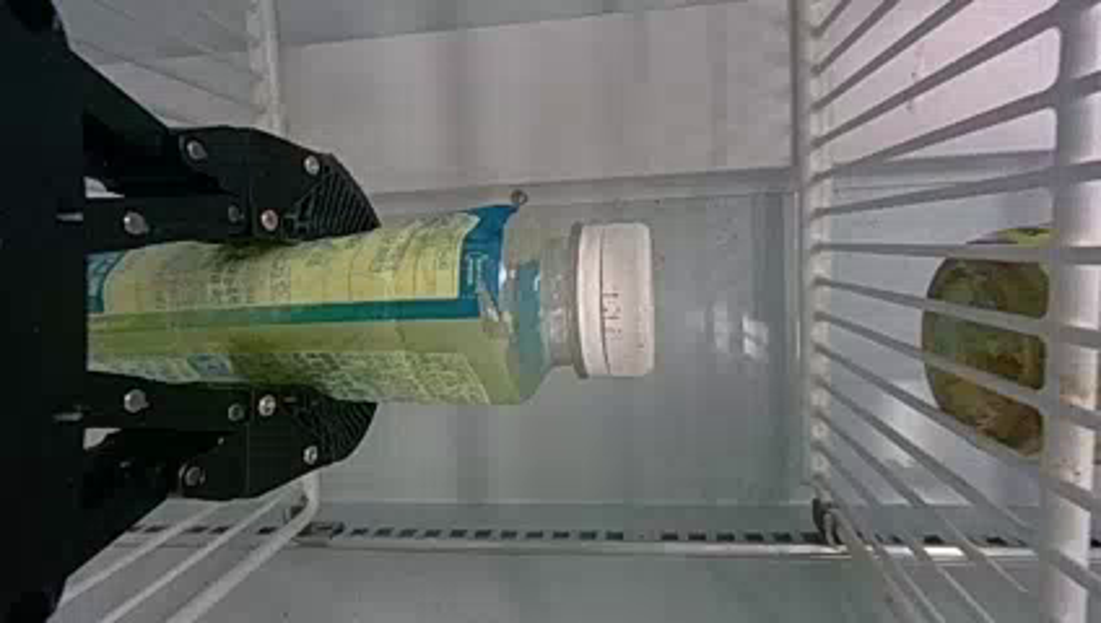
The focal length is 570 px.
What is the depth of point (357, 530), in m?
0.31
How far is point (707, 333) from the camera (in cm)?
30.8
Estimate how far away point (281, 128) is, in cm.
30.7
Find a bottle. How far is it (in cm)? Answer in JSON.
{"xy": [429, 310], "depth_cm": 13.8}
